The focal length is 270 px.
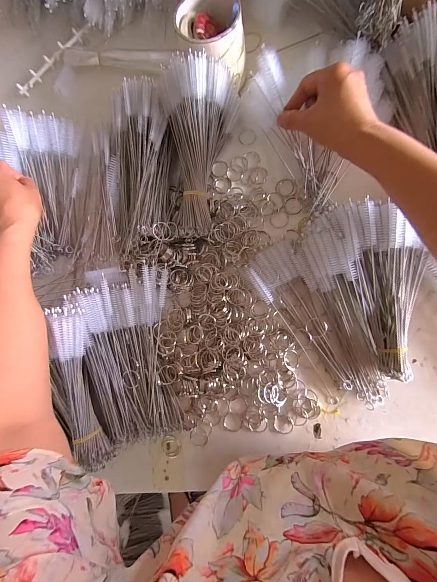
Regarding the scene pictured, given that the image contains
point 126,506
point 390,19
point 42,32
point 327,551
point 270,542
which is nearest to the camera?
point 327,551

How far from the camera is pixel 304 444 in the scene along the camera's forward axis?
0.34 meters

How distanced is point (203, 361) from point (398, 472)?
0.22 m

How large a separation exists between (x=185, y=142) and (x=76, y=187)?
186mm

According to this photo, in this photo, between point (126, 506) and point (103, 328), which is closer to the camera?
point (103, 328)

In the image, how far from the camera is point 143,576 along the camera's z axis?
0.19m

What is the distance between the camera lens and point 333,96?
0.27m

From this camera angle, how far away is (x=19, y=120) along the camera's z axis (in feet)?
1.24

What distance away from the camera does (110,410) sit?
0.36m

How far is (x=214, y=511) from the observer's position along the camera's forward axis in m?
0.22

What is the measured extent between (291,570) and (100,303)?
0.32 metres

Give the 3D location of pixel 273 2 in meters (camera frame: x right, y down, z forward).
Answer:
(0.072, -0.383, 0.357)

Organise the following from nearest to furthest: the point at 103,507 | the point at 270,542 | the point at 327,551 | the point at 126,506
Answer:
the point at 327,551 < the point at 270,542 < the point at 103,507 < the point at 126,506

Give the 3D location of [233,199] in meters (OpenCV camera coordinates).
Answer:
(0.022, -0.128, 0.376)

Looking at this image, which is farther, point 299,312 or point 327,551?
point 299,312

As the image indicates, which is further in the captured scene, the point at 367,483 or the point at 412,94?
the point at 412,94

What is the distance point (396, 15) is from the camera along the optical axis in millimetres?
303

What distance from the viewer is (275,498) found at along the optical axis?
0.714ft

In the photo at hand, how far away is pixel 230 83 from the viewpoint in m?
0.34

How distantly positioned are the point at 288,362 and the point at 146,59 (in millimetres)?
502

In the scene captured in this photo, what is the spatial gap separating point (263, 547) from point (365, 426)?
0.20m

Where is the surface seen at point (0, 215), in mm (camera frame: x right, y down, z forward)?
(-250, -86, 309)

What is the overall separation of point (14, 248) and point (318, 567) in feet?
1.24
